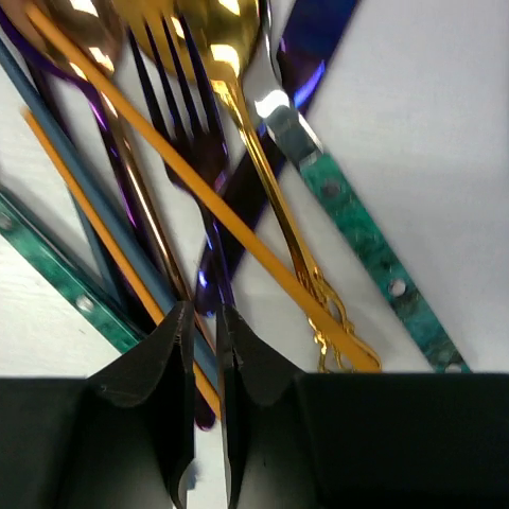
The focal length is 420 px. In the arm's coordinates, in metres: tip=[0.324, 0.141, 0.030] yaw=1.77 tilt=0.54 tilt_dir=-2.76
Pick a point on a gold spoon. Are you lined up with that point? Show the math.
Gold spoon: pixel (224, 25)
Going straight down, the gripper lands at: (209, 288)
Error right in the image ≈ 0.006 m
Error up in the image ≈ 0.095 m
Image right, in the arm's axes = (cos(yaw), sin(yaw)) = (cos(1.77), sin(1.77)) = (-0.198, 0.980)
Image up, in the arm's axes = (-sin(yaw), cos(yaw)) = (-0.980, -0.198)
Move = error right * image right + error up * image up = 0.006 * (-0.198, 0.980) + 0.095 * (-0.980, -0.198) = (-0.094, -0.013) m
Target = tip + move = (0.324, 0.141) + (-0.094, -0.013) = (0.230, 0.128) m
Length of the move = sqrt((-0.094)^2 + (-0.013)^2) = 0.095 m
Lined up (within 0.02 m)? 0.095 >= 0.02, so no
